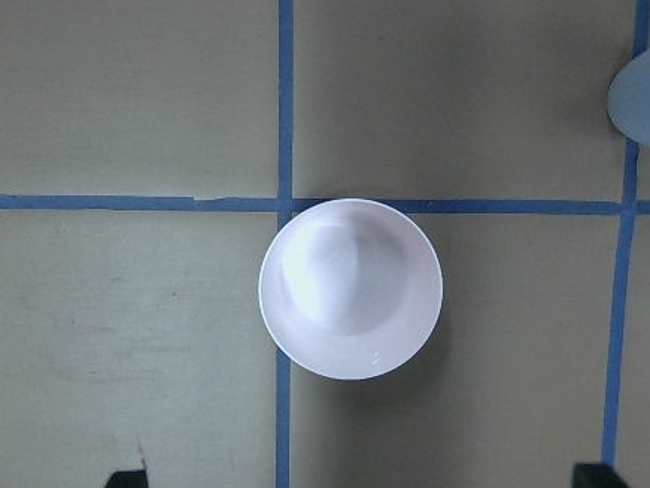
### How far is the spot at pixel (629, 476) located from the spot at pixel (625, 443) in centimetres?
2.6

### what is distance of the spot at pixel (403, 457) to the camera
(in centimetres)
51.1

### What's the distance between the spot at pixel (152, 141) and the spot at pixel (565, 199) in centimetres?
28.8

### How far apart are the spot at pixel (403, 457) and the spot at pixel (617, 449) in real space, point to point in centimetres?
15.7

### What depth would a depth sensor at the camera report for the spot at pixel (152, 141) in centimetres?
47.1

